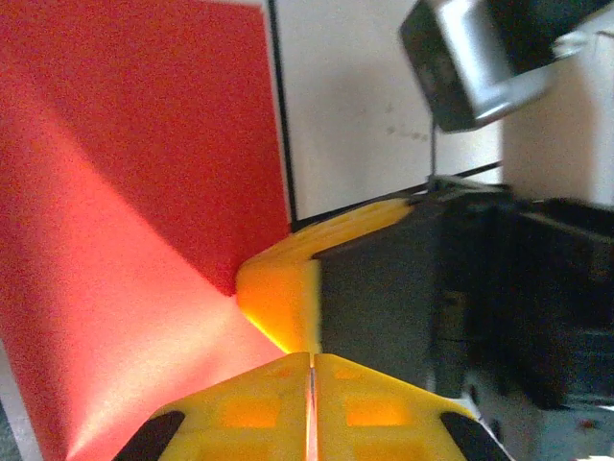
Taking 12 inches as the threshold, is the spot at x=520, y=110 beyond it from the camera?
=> No
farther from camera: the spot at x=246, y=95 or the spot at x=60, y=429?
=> The spot at x=246, y=95 is deeper.
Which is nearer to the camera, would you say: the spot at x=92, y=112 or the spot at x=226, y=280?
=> The spot at x=92, y=112 is closer.
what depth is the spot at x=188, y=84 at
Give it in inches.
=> About 4.4 inches from the camera.
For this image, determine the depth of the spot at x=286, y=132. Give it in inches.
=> Approximately 5.5 inches.
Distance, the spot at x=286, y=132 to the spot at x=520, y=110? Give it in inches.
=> Looks like 3.1 inches.
